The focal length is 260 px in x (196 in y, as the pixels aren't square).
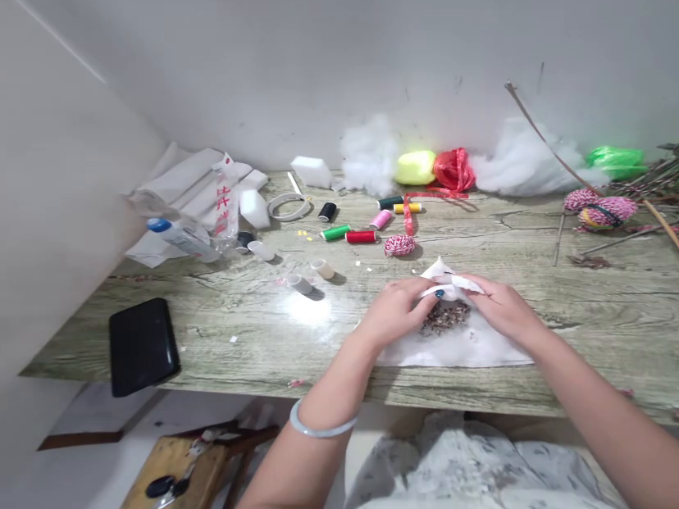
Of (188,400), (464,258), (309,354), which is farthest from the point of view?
(188,400)

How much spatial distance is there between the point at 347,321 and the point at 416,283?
13.5 centimetres

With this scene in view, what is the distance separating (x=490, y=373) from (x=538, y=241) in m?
0.292

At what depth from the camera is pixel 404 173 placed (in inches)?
19.88

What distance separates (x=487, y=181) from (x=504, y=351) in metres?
0.399

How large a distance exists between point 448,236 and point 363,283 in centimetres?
18.8

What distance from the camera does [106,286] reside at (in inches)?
20.98

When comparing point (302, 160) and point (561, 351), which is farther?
point (302, 160)

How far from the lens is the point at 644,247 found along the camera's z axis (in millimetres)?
337

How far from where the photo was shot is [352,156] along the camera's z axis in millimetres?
528

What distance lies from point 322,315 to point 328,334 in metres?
0.040

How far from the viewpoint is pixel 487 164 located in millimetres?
468

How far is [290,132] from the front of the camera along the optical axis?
1.839 ft

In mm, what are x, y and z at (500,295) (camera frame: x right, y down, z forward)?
(183, 63, 264)

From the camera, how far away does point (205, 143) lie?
63.4cm

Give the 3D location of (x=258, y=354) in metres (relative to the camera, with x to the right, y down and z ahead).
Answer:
(-0.108, 0.184, 0.380)

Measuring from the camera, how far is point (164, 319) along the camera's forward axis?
445mm

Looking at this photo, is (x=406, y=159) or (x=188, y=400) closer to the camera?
(x=406, y=159)

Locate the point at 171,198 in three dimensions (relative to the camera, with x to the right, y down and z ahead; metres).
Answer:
(-0.313, -0.143, 0.565)

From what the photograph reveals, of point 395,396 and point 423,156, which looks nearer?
point 395,396

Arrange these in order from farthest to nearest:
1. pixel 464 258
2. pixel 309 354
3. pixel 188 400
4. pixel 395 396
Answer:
pixel 188 400 > pixel 464 258 > pixel 309 354 > pixel 395 396

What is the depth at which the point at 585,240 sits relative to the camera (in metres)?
0.370

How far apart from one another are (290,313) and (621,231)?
0.584 m
